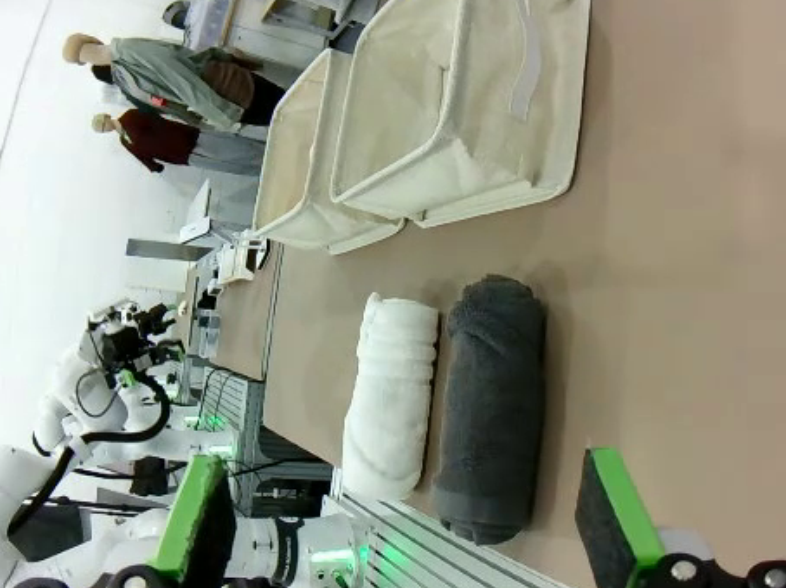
Length of the dark grey towel at (482, 492) in mm? Answer in JSON.
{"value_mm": 214}
Length of the white towel at (390, 403) in mm? Answer in JSON.
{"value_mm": 207}
Hey, how wide's the white towel at (390, 403) in mm? Answer in JSON.
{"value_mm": 79}
The dark grey towel at (482, 492) — how wide is it in reality in mm? Answer in JSON.
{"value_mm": 77}
Range to the white towel at (390, 403) in mm? Answer in JSON.
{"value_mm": 625}
